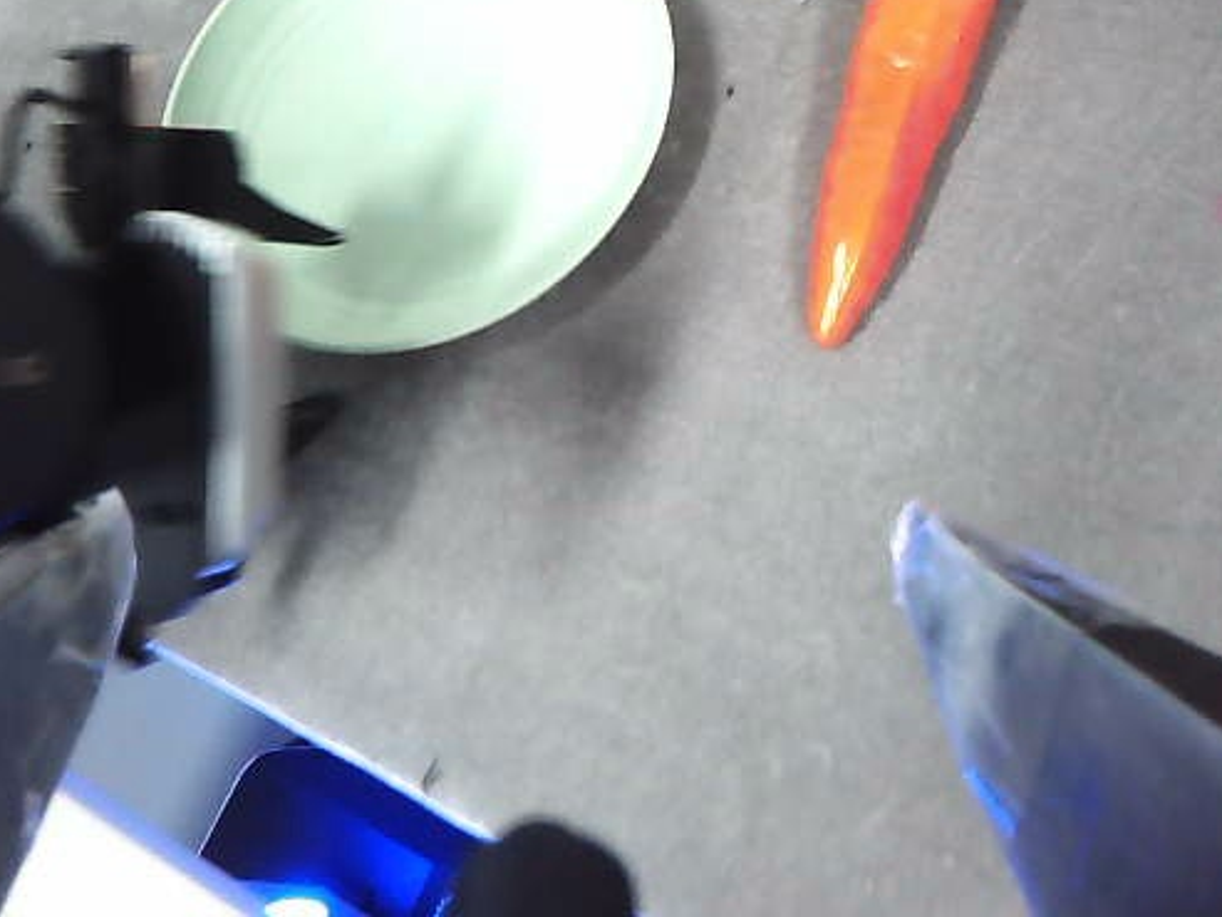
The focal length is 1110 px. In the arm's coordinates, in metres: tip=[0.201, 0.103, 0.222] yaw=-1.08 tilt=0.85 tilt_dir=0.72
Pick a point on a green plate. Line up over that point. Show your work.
Green plate: pixel (439, 73)
Where the gripper would land: (702, 729)
Gap right in the image: about -0.086 m
Gap up in the image: about 0.242 m
Image right, in the arm's axes = (cos(yaw), sin(yaw)) = (cos(-1.08), sin(-1.08)) = (0.471, -0.882)
Image up, in the arm's axes = (-sin(yaw), cos(yaw)) = (0.882, 0.471)
Move = gap right * image right + gap up * image up = -0.086 * (0.471, -0.882) + 0.242 * (0.882, 0.471) = (0.173, 0.190) m
New position = tip + move = (0.201, 0.103) + (0.173, 0.190) = (0.374, 0.293) m
Distance to move = sqrt(0.173^2 + 0.190^2) = 0.257 m
Lined up before the move (within 0.02 m)? 0.257 >= 0.02, so no
